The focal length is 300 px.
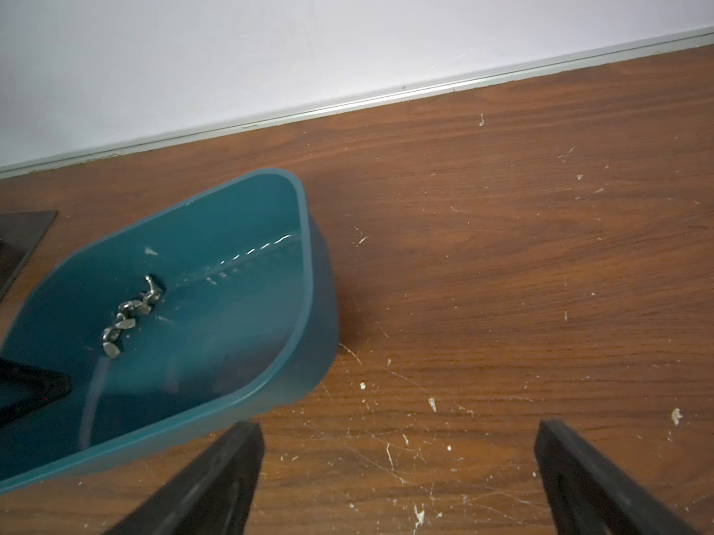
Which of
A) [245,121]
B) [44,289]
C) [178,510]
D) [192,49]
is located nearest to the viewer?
[178,510]

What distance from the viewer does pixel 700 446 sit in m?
0.173

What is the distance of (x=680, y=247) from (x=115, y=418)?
49.2cm

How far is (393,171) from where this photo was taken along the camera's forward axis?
35.9 cm

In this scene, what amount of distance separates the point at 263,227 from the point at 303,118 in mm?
245

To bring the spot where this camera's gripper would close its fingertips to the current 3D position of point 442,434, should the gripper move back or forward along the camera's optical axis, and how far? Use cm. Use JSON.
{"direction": "forward", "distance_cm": 12.3}

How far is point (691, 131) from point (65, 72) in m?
0.753

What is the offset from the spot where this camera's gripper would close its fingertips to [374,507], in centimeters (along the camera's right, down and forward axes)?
(0.3, 10.6, 11.5)

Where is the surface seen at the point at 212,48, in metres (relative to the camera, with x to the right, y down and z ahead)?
(-0.179, -0.255, 0.395)

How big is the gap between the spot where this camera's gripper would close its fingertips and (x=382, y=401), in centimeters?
15.3

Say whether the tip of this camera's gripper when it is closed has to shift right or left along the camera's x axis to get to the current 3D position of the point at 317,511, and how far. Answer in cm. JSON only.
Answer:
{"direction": "left", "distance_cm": 3.8}

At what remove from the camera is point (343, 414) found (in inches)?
9.52

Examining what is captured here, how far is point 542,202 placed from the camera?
0.286 meters

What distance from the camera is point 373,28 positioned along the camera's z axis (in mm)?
363

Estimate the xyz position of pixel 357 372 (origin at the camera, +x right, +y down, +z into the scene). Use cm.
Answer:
(0.2, 8.3, 25.5)

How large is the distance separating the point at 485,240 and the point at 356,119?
25.4 centimetres

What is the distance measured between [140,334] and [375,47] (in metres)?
0.397

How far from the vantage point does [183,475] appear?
0.250 feet

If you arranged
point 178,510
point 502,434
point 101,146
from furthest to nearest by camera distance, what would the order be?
1. point 101,146
2. point 502,434
3. point 178,510

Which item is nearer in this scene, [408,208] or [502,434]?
[502,434]

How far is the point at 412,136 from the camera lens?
14.95 inches

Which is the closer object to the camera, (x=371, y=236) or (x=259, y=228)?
(x=259, y=228)

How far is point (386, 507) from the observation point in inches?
8.17

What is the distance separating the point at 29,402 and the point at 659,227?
0.519m

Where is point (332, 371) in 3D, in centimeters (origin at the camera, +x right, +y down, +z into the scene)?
(-1.9, 8.3, 26.0)

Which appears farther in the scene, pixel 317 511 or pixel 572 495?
pixel 317 511

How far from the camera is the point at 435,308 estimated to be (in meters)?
0.264
